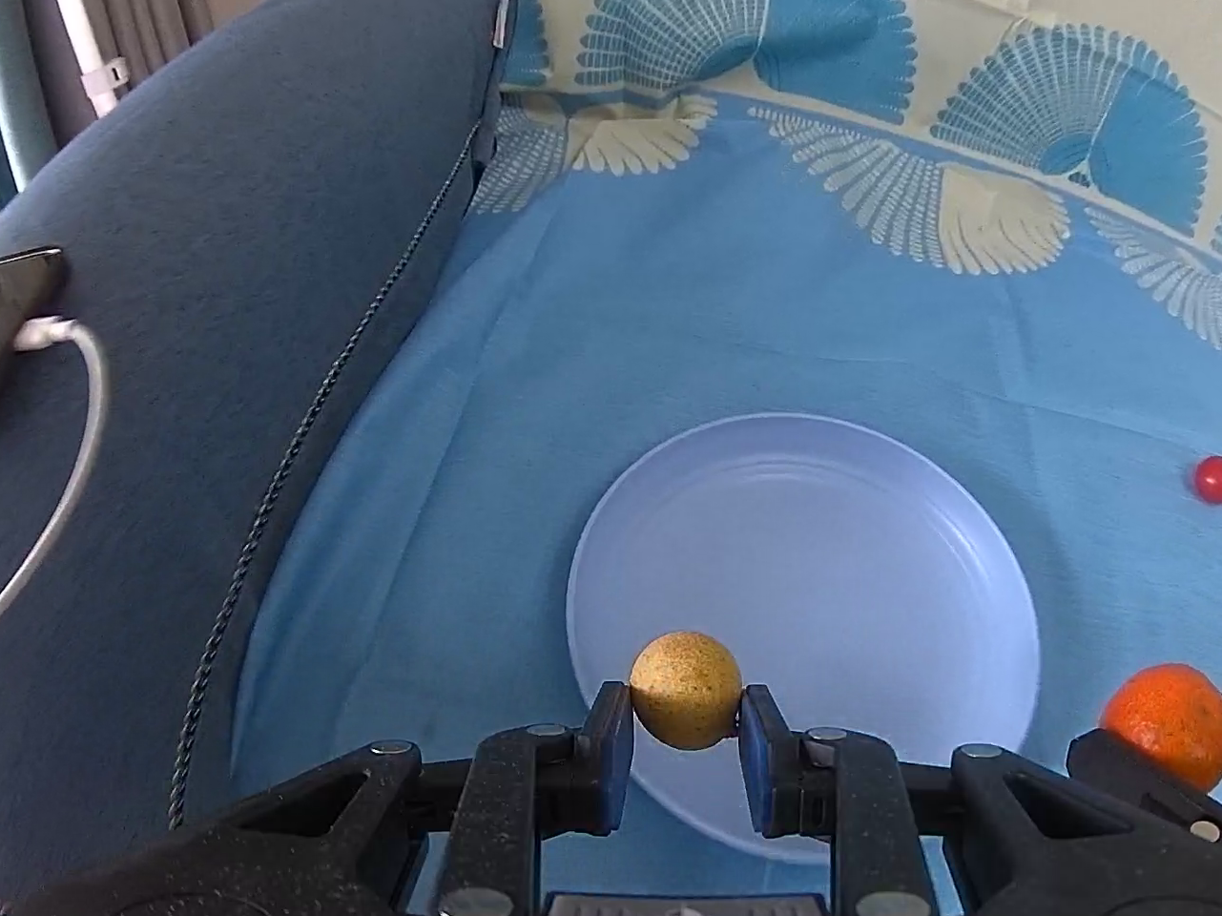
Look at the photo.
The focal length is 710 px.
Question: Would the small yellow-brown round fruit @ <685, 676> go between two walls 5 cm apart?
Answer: Yes

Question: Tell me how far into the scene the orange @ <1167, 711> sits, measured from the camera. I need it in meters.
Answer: 0.137 m

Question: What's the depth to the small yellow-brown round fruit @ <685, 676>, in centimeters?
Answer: 14.1 cm

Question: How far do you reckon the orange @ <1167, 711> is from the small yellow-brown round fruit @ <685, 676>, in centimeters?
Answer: 11.5 cm

